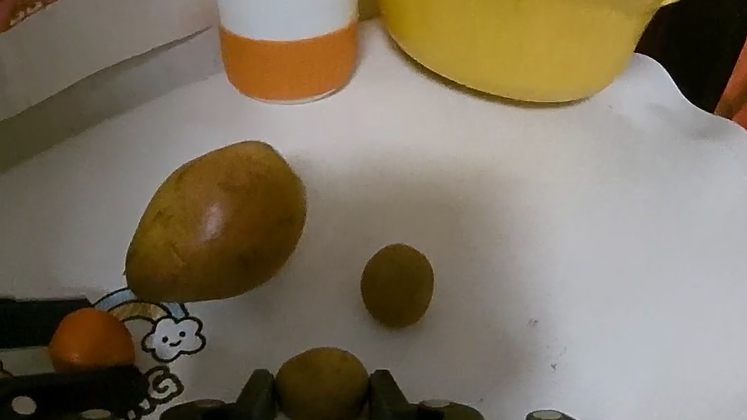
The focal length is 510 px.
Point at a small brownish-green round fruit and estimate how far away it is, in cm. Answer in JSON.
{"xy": [397, 277], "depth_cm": 18.1}
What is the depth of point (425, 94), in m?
0.30
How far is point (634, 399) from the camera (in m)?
0.17
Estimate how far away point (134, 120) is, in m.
0.27
